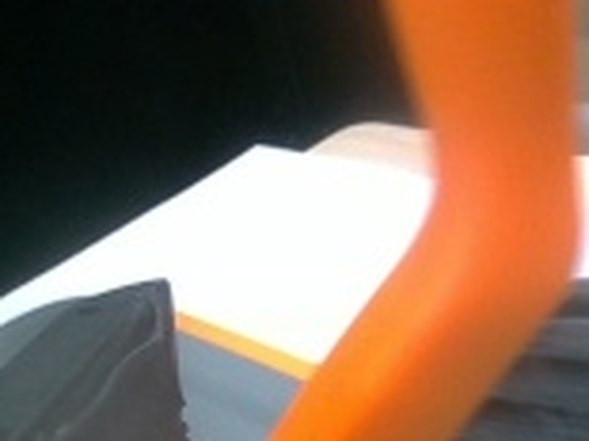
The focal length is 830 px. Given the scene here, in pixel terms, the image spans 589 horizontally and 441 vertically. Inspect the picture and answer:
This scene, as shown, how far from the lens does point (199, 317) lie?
429 millimetres

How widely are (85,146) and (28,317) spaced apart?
767 millimetres

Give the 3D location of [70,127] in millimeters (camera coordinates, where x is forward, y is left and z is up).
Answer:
(1156, 290, 121)

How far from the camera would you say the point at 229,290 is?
1.459 ft

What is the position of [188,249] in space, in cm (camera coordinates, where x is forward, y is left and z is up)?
(49.8, 6.0, -1.7)

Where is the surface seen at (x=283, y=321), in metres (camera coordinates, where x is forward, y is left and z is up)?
(0.408, 0.004, -0.050)

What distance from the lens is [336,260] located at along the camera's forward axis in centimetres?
44.7

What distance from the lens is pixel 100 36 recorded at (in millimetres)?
1185

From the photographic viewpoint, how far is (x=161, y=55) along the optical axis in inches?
50.20

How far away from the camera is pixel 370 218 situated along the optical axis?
1.567ft

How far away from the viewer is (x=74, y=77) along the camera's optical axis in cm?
115.7

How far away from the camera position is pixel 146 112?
4.113 feet

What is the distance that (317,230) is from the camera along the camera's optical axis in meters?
0.48
